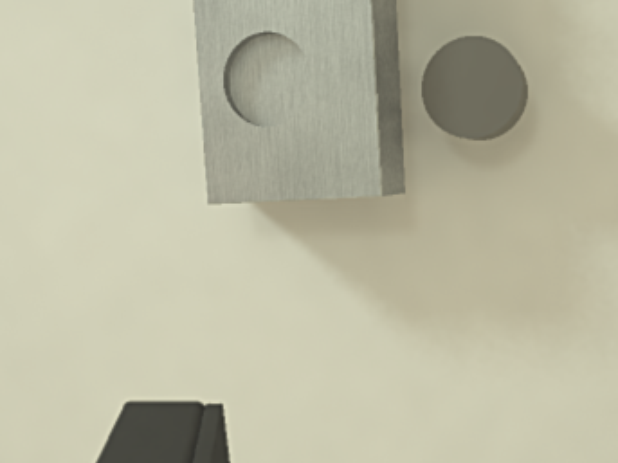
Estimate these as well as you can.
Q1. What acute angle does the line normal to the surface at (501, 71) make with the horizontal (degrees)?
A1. 90

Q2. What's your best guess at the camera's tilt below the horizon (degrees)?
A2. 71

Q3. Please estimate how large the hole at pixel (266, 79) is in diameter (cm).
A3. 3.0

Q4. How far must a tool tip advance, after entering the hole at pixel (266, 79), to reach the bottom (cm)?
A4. 0.5

